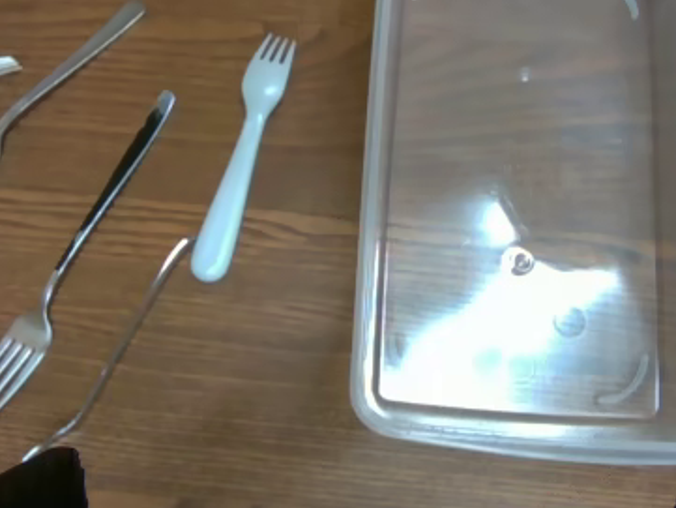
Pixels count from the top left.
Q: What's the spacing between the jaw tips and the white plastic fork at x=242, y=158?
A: 293 mm
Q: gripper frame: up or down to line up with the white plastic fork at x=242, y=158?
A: down
